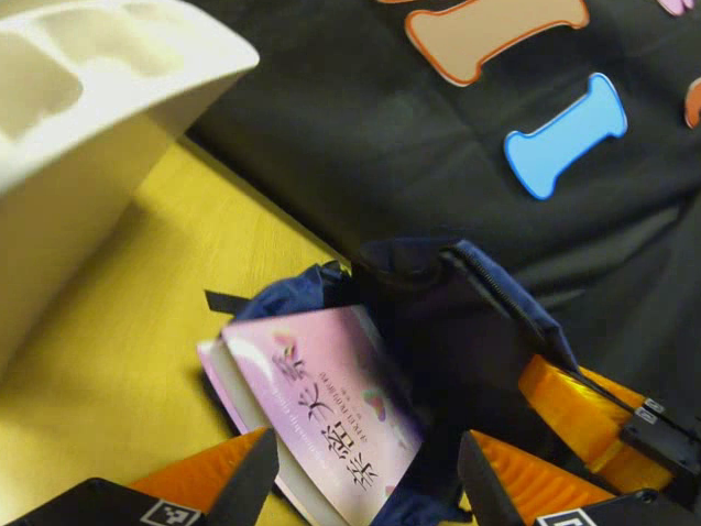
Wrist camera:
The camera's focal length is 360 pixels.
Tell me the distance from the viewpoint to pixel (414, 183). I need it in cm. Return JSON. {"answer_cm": 50.3}
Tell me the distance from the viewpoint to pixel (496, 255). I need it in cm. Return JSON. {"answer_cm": 61.5}
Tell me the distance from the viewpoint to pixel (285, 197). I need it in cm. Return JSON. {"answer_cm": 51.5}
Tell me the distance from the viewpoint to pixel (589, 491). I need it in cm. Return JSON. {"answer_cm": 6.9}
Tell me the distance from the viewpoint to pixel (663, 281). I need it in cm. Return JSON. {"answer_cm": 50.4}
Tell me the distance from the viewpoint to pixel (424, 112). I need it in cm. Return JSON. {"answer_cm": 43.5}
